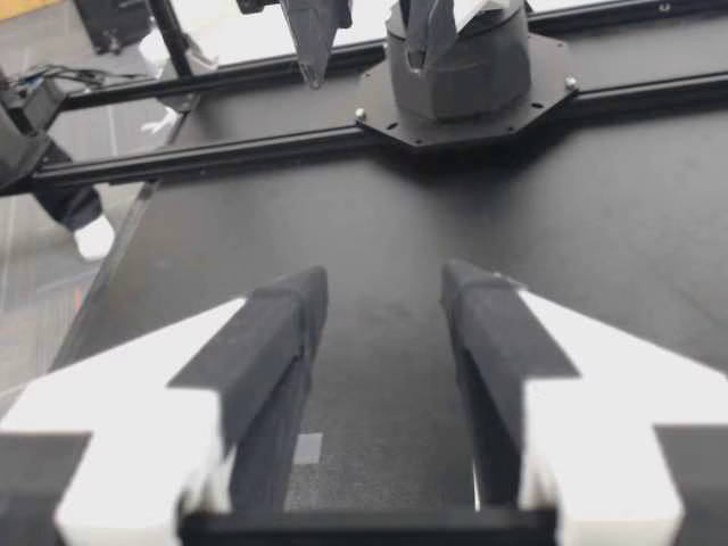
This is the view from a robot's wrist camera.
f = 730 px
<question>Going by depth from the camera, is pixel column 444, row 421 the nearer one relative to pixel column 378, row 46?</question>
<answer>yes</answer>
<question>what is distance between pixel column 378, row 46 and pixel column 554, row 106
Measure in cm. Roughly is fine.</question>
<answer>I get 27 cm.</answer>
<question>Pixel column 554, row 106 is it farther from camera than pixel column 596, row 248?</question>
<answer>yes</answer>
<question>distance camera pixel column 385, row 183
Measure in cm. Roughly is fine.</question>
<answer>The depth is 65 cm.</answer>
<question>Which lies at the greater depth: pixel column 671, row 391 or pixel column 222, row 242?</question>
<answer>I think pixel column 222, row 242.</answer>
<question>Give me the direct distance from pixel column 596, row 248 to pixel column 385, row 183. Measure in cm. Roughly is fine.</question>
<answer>It comes to 20 cm.</answer>
